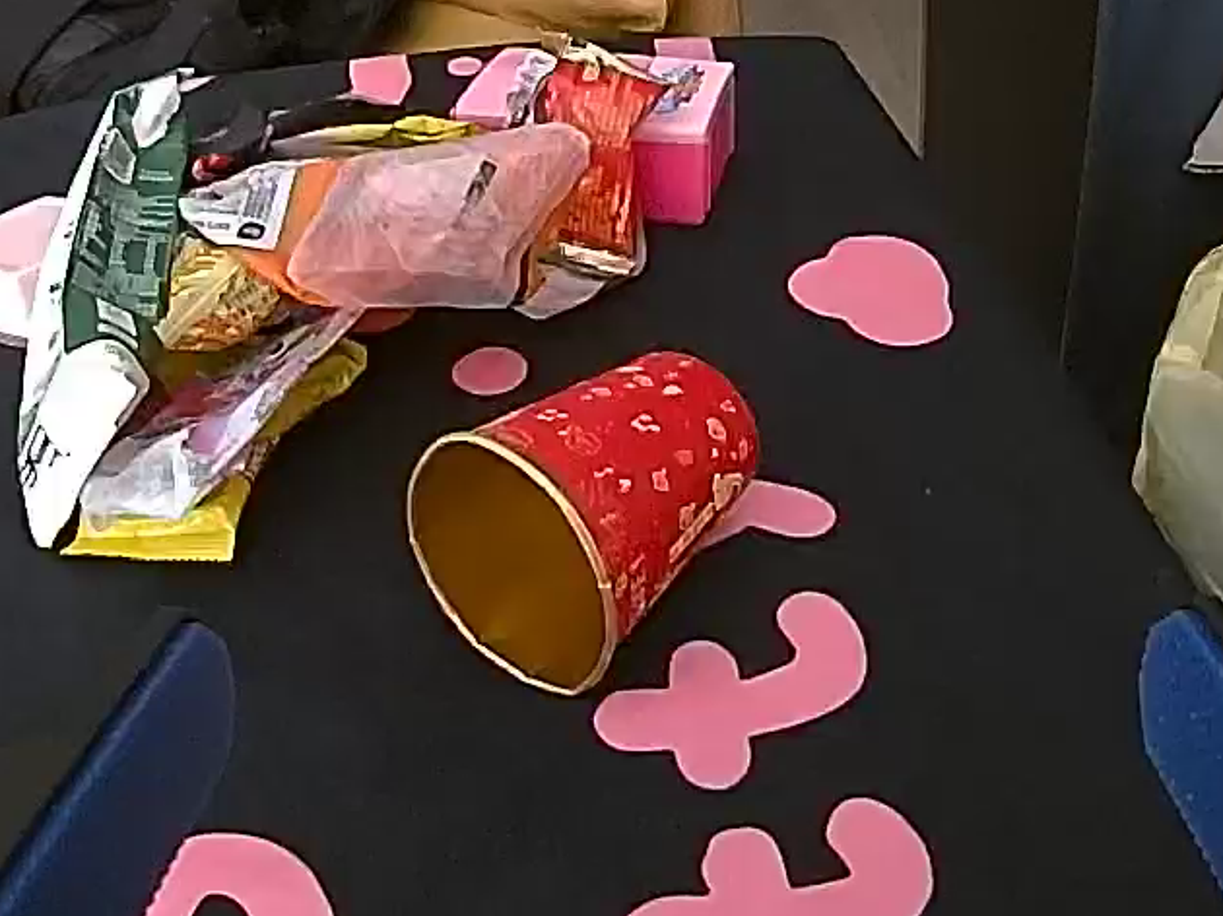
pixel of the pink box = column 686, row 127
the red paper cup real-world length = 10 centimetres.
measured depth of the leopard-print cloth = No leopard-print cloth in view.
